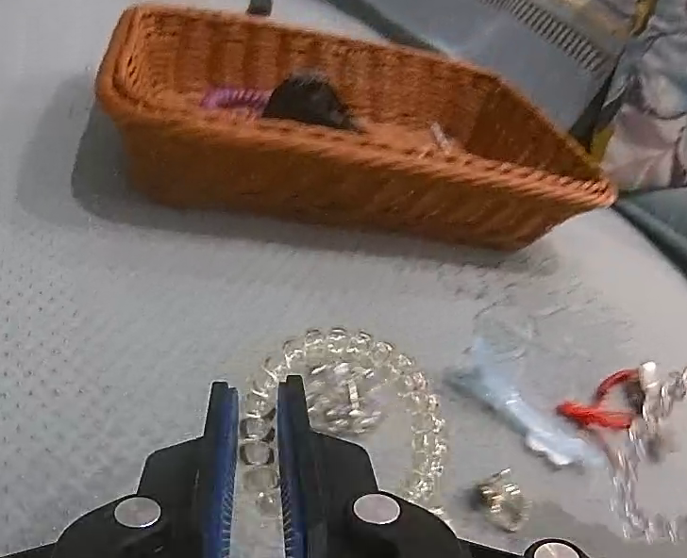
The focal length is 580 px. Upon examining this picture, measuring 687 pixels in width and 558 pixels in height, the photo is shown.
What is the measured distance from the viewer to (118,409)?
0.587 ft

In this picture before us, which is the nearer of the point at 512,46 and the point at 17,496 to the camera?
the point at 17,496

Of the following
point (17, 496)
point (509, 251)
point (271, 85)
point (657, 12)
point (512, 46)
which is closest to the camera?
point (17, 496)

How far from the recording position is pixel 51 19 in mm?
490

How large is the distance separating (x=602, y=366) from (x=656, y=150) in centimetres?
30.1

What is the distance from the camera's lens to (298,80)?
28.5 centimetres

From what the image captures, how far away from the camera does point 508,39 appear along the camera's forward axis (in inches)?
25.72

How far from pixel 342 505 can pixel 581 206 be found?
0.27m

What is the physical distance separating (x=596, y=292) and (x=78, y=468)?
312 mm

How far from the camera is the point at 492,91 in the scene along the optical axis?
42.4cm

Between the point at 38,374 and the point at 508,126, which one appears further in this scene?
the point at 508,126

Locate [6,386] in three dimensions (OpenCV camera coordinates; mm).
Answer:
(-112, 38, 169)

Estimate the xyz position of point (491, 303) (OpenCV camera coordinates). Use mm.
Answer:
(76, 13, 293)

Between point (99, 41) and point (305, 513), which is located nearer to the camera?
point (305, 513)

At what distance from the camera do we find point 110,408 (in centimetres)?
17.8

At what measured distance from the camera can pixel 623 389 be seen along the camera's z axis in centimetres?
27.0

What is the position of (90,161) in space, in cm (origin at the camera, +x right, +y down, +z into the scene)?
(-13.6, -6.4, 28.8)

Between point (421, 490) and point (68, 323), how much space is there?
143 mm

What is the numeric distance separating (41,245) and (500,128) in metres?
0.32

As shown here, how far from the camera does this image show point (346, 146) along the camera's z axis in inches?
9.62

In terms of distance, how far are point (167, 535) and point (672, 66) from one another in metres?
0.55

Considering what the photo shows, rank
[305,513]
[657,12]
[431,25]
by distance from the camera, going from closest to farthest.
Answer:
[305,513], [657,12], [431,25]

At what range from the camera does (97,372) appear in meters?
0.19
